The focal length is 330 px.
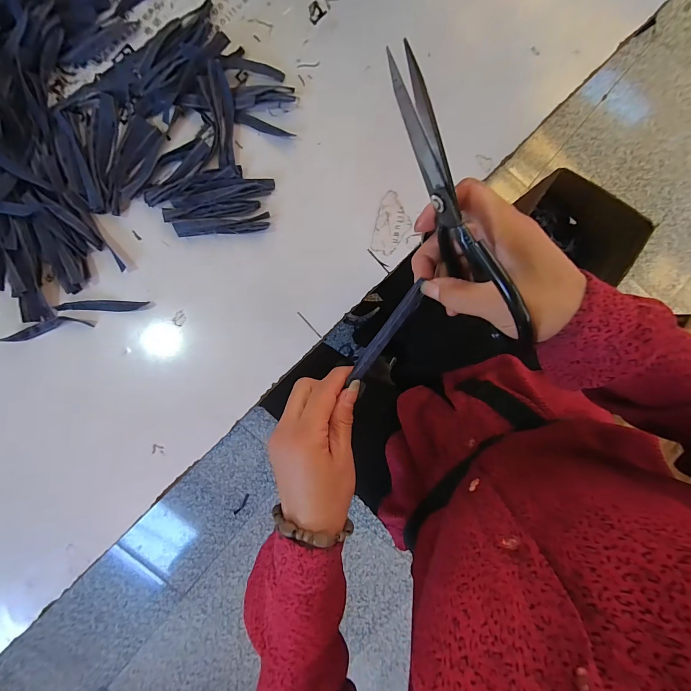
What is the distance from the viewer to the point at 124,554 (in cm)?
115.5

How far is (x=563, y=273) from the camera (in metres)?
0.203

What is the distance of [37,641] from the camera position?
1.174 m

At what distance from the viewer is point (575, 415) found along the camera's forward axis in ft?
1.344

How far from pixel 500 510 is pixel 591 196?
0.923m

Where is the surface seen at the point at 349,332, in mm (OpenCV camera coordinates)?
(4, -12, 324)

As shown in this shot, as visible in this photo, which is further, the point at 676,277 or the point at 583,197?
the point at 676,277

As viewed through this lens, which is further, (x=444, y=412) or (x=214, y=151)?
(x=444, y=412)

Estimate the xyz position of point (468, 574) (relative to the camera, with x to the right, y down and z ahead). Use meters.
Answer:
(0.081, 0.152, 0.219)

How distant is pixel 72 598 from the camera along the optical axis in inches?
45.68

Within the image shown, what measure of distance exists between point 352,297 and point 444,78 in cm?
22.2

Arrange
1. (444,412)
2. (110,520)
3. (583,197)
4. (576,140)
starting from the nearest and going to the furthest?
(110,520) → (444,412) → (583,197) → (576,140)

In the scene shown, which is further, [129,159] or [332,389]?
[129,159]

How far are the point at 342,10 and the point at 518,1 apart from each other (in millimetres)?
161

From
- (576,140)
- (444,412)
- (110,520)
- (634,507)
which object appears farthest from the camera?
(576,140)

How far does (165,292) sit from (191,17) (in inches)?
9.86

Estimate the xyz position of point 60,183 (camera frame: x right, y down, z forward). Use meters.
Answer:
(-0.261, -0.148, 0.303)

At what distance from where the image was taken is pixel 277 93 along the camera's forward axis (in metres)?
0.301

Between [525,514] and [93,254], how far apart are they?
434mm

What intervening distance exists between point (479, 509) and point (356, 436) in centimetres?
32.7

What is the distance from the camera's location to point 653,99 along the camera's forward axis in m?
1.067

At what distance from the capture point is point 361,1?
0.305 meters

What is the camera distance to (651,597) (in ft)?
0.547
